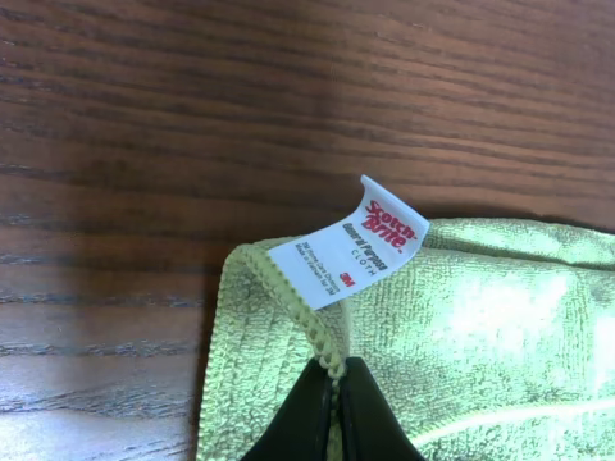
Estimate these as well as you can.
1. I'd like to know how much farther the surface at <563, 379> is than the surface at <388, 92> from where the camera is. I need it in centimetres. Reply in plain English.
The depth of the surface at <563, 379> exceeds that of the surface at <388, 92> by 2.8 centimetres.
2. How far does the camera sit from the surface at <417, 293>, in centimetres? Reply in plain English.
The surface at <417, 293> appears at a camera distance of 14.6 centimetres.
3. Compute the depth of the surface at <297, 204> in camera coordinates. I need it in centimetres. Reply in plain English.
The range from the camera to the surface at <297, 204> is 13.8 centimetres.
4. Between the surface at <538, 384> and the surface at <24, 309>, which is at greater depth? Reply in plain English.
Of the two, the surface at <538, 384> and the surface at <24, 309>, the farther is the surface at <538, 384>.
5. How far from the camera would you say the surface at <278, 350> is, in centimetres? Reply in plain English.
The depth of the surface at <278, 350> is 13.0 centimetres.
